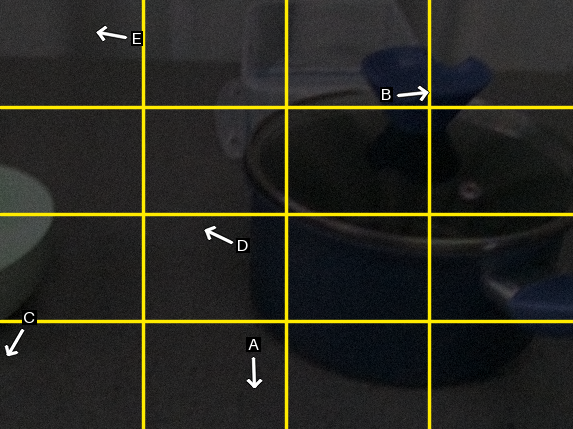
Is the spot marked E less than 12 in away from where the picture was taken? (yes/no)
no
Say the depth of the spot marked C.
around 15.4 in
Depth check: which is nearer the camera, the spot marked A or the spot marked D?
the spot marked A
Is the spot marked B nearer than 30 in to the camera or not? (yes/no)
yes
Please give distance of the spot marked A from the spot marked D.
around 5.7 in
